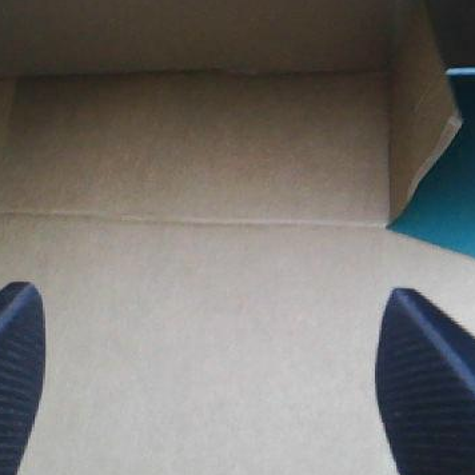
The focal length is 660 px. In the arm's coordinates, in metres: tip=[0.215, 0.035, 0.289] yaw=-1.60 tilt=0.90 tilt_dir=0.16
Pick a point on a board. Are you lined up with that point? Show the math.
Board: pixel (194, 150)
Going straight down, the gripper lands at: (308, 457)
Error right in the picture ~ -0.057 m
Error up in the picture ~ 0.167 m
Picture right, in the arm's axes = (cos(yaw), sin(yaw)) = (cos(-1.60), sin(-1.60)) = (-0.029, -1.000)
Picture up, in the arm's axes = (-sin(yaw), cos(yaw)) = (1.000, -0.029)
Move = error right * picture right + error up * picture up = -0.057 * (-0.029, -1.000) + 0.167 * (1.000, -0.029) = (0.169, 0.052) m
Goal = tip + move = (0.215, 0.035) + (0.169, 0.052) = (0.384, 0.087) m
Distance to move = sqrt(0.169**2 + 0.052**2) = 0.177 m
Lined up (within 0.02 m)? 0.177 >= 0.02, so no
